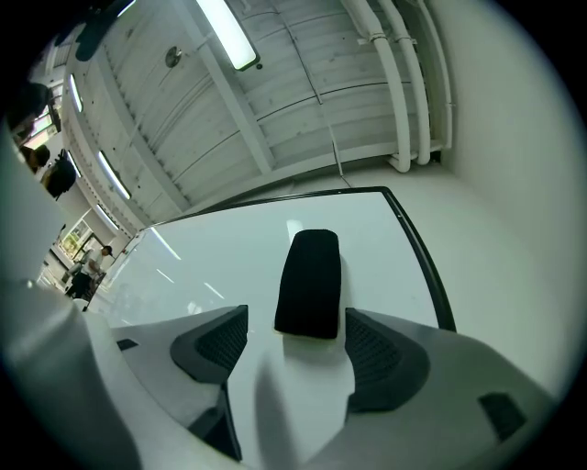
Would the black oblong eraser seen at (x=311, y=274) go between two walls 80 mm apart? yes
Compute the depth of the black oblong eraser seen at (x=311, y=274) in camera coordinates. It's 127 mm away.
